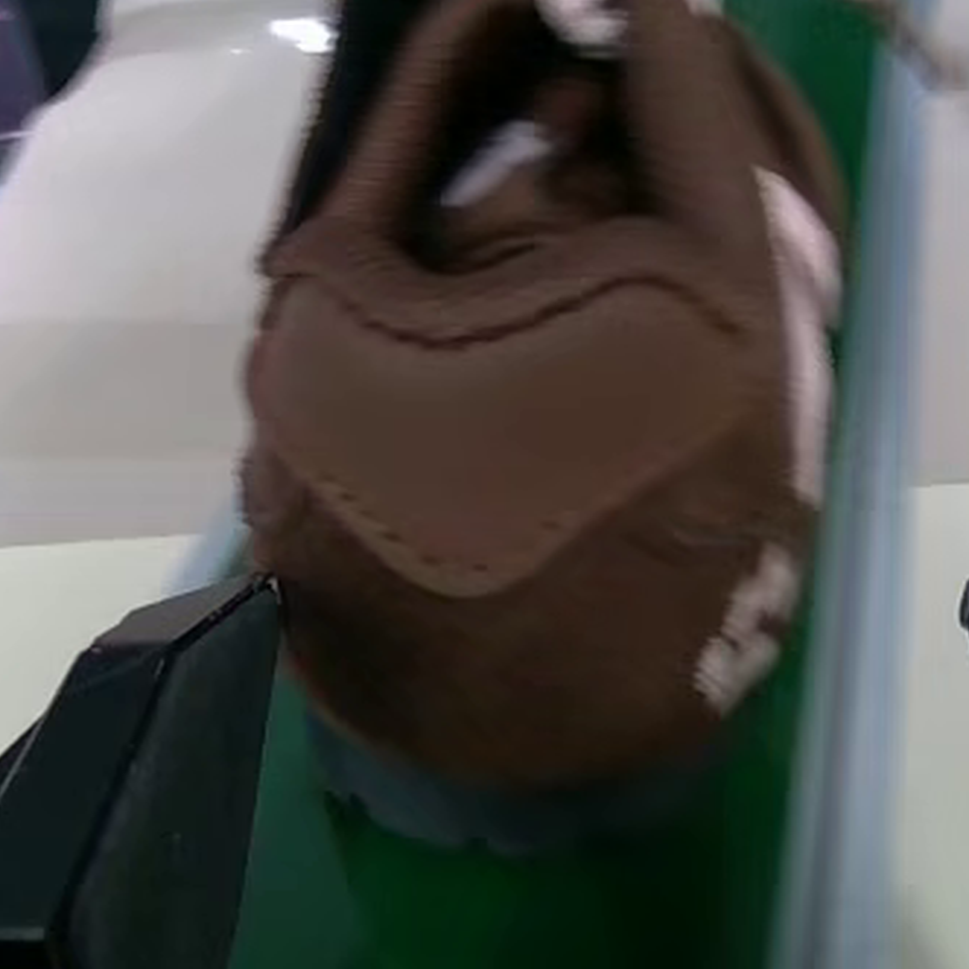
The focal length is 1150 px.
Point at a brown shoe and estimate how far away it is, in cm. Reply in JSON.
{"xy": [544, 366], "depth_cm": 9.4}
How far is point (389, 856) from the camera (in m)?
0.128
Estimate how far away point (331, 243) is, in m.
0.107
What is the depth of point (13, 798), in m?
0.066
